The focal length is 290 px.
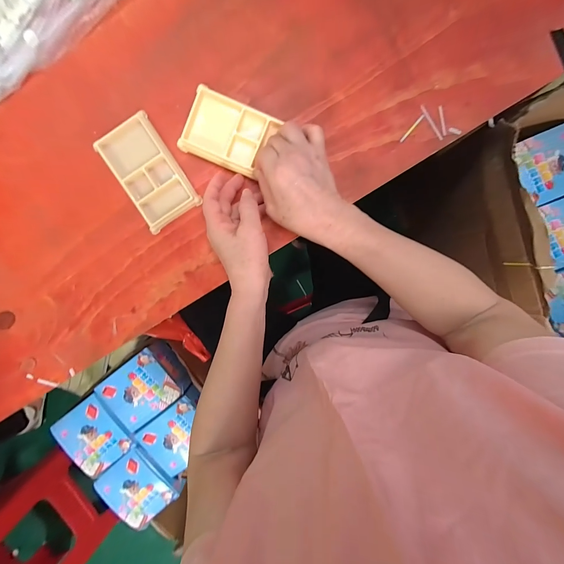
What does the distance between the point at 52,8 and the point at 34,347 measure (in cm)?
43.9

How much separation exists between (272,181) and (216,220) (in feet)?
0.249

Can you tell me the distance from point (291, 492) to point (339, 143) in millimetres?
391

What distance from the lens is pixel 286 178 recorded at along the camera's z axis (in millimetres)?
302

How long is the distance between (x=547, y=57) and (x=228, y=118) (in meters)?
0.415

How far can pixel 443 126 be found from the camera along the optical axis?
0.379 metres

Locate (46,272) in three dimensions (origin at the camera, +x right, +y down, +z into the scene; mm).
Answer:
(-322, -13, 394)

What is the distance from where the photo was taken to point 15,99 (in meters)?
0.370

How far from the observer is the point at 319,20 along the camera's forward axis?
14.42 inches

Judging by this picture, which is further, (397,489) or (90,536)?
(90,536)

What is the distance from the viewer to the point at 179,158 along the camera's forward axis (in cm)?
38.2

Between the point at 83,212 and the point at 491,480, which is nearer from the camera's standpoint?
the point at 491,480

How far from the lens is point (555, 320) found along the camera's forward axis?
65.1 centimetres

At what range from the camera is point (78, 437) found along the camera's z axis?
27.39 inches

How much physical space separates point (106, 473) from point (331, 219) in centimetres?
83.2

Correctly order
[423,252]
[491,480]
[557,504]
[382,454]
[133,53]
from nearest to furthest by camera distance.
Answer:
1. [557,504]
2. [491,480]
3. [382,454]
4. [423,252]
5. [133,53]

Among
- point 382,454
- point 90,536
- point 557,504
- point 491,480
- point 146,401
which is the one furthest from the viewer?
point 90,536

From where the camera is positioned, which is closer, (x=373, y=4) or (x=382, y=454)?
(x=382, y=454)

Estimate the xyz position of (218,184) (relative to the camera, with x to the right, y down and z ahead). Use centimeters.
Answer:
(-7.7, -11.8, 34.9)

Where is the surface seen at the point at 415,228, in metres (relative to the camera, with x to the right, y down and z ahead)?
(0.292, -0.116, 0.630)

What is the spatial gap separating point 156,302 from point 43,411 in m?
1.101

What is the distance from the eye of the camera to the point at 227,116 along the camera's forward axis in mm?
358

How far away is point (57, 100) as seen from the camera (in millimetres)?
370
